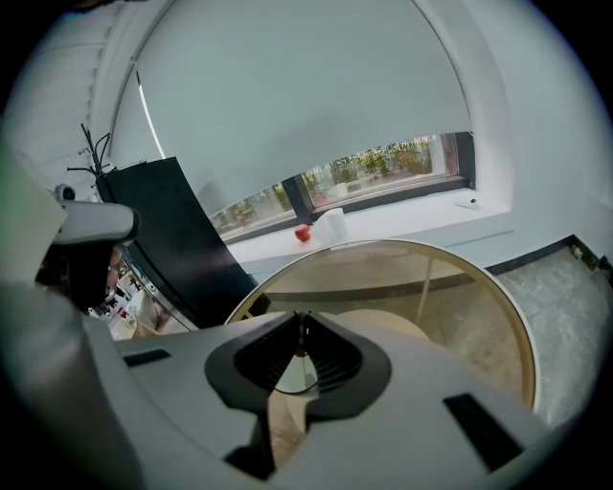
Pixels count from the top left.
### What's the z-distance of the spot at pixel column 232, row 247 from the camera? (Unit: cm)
111.6 centimetres

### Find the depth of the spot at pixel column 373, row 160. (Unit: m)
0.741 metres

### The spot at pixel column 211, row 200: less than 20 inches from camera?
no

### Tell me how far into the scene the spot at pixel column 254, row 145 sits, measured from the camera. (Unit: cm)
60.3 centimetres

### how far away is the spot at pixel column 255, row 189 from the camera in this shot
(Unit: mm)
733 millimetres

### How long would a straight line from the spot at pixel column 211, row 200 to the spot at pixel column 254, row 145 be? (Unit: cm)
49.8 centimetres

